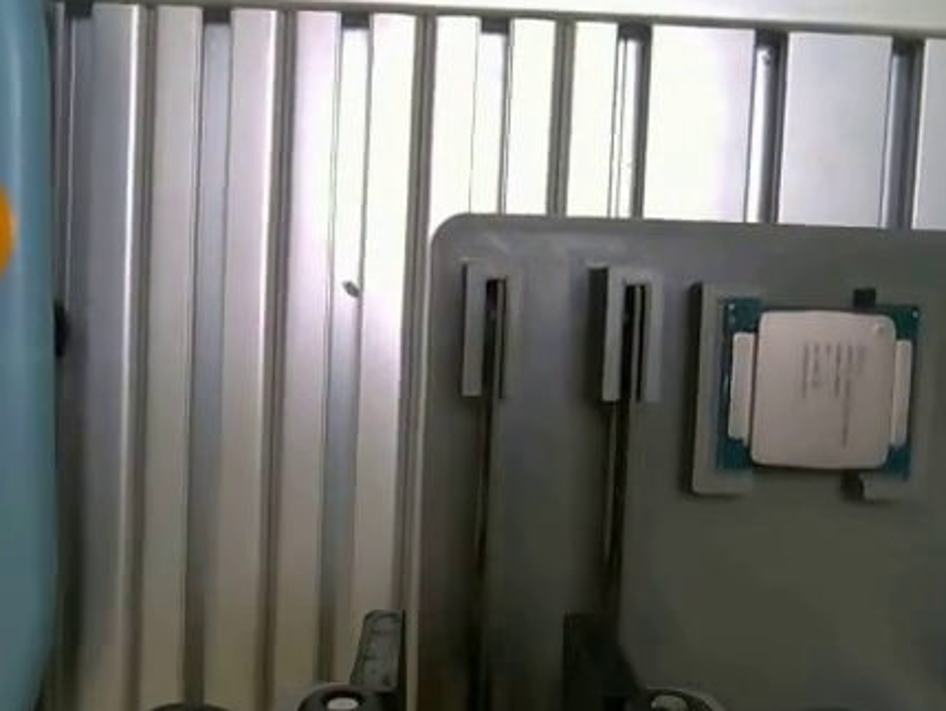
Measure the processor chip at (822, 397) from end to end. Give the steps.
Physical size ≈ 4.2 cm
Edges: (818, 466), (828, 310)
Size in the image = sqrt((828 - 818)^2 + (466 - 310)^2) = 156 px
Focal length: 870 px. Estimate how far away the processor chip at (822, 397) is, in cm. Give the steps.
Depth = focal length * physical size / size in the image = 870 * 4.2 / 156 = 23.4 cm
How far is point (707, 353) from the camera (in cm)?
23.5
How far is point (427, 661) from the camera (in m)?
0.251
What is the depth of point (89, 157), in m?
0.254
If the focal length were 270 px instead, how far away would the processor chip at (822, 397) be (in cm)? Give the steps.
Depth = focal length * physical size / size in the image = 270 * 4.2 / 156 = 7.3 cm
